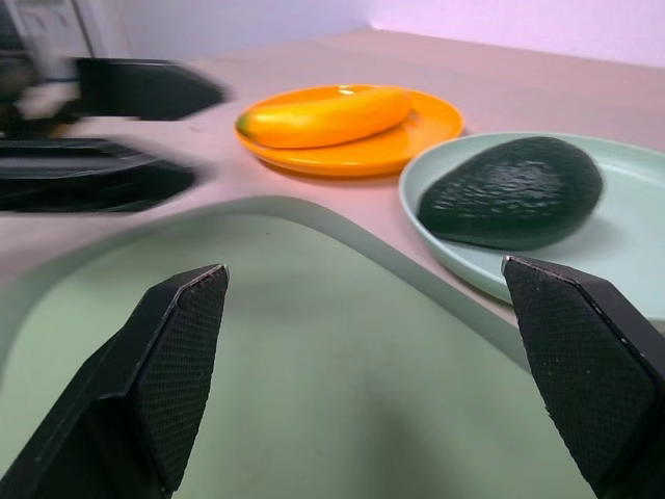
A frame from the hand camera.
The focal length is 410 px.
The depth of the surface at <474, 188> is 21.2 cm.
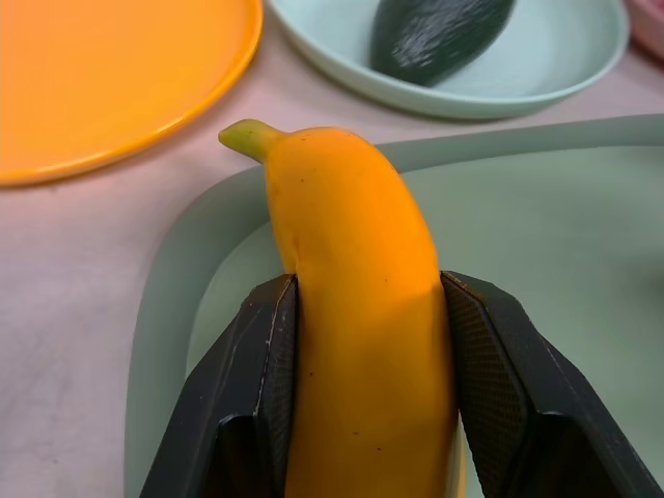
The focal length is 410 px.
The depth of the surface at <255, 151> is 14.1 cm.
